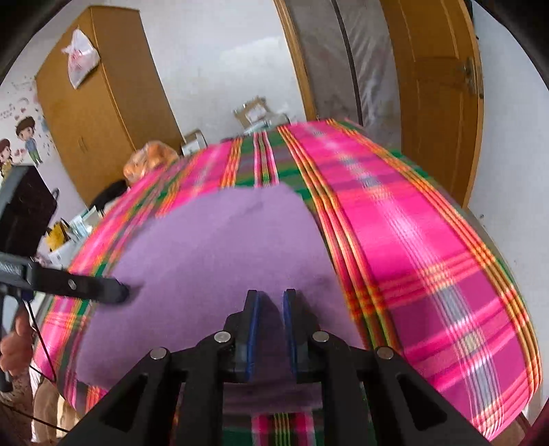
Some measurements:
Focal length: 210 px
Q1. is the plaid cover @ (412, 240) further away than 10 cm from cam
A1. yes

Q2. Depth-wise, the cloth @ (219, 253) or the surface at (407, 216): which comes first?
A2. the cloth @ (219, 253)

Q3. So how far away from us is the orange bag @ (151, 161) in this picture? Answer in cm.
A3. 80.6 cm

